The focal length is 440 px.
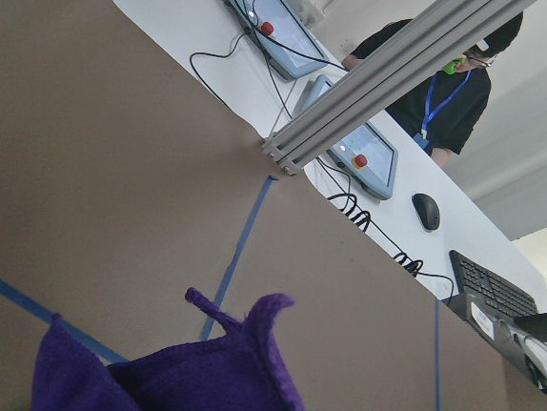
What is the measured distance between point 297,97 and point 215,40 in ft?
0.757

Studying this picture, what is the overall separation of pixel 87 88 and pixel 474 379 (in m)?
0.767

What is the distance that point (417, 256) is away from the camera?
3.448 feet

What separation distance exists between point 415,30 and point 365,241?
0.360 meters

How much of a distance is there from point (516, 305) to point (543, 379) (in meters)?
0.221

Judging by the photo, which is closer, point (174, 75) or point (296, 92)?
point (174, 75)

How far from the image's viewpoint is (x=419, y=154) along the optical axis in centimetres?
136.7

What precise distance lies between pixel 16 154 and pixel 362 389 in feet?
1.620

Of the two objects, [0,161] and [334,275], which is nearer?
[0,161]

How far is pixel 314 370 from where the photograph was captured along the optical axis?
0.545 metres

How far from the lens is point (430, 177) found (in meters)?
1.340

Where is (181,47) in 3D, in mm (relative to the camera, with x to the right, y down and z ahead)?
(-174, -300, 833)

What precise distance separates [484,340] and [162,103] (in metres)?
0.745

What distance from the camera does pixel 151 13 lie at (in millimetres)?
816

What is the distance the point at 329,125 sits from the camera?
2.000ft

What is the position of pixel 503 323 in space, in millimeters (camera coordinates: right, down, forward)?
(565, 290, 1097)

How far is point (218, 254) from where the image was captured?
52.8 centimetres

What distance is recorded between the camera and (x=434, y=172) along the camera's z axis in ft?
4.522

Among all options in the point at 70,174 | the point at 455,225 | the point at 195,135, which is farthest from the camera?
the point at 455,225

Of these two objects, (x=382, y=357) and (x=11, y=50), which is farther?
(x=382, y=357)

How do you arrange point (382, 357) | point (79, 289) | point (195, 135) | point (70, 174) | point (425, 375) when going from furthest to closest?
point (425, 375) → point (382, 357) → point (195, 135) → point (70, 174) → point (79, 289)

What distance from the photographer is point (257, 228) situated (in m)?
0.593

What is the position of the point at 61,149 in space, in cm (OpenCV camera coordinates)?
(-21.8, -5.8, 45.2)
